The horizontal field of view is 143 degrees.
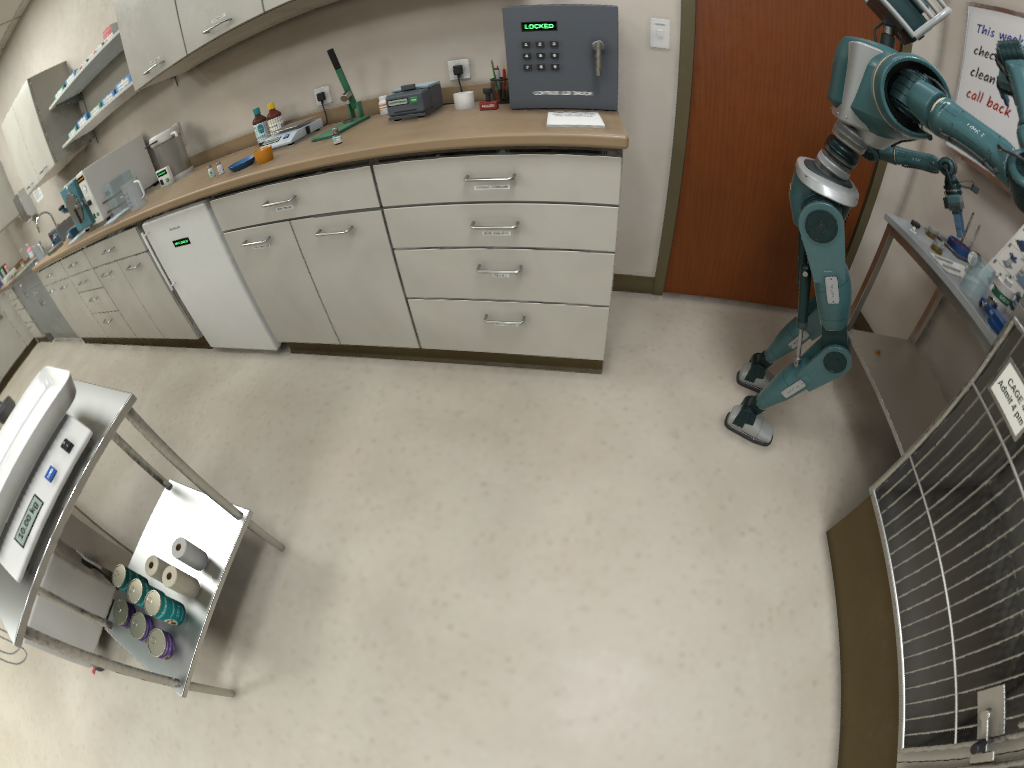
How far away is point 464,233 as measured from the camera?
45.45 inches

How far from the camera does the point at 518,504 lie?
1220 millimetres

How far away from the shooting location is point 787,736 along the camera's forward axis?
0.63 meters

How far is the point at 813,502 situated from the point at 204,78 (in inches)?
126.68

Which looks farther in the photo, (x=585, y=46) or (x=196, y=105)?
(x=196, y=105)

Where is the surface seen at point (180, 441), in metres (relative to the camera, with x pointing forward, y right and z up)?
(1.457, -1.546, -0.268)

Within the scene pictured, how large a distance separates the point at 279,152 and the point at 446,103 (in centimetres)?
66.5

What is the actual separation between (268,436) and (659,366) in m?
1.61

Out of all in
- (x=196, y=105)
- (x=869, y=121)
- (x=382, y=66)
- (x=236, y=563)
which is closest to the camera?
(x=869, y=121)

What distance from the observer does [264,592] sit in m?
1.03

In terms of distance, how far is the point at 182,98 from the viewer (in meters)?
1.28

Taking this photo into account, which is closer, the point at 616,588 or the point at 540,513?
the point at 616,588

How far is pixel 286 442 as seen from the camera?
143.0cm

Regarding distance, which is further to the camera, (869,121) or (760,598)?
(760,598)

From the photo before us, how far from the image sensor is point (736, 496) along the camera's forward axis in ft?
3.80

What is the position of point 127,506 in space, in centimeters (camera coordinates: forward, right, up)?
(121.6, -175.1, -55.8)

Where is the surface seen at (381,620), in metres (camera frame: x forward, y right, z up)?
(0.986, -0.370, -0.670)

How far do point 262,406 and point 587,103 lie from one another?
1.73 m

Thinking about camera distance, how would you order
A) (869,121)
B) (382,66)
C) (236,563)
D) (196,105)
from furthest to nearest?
(196,105)
(382,66)
(236,563)
(869,121)

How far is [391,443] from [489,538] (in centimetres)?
50.6

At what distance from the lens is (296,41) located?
113.5 cm

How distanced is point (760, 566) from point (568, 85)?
157.3 centimetres

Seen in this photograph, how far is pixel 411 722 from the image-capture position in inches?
30.94
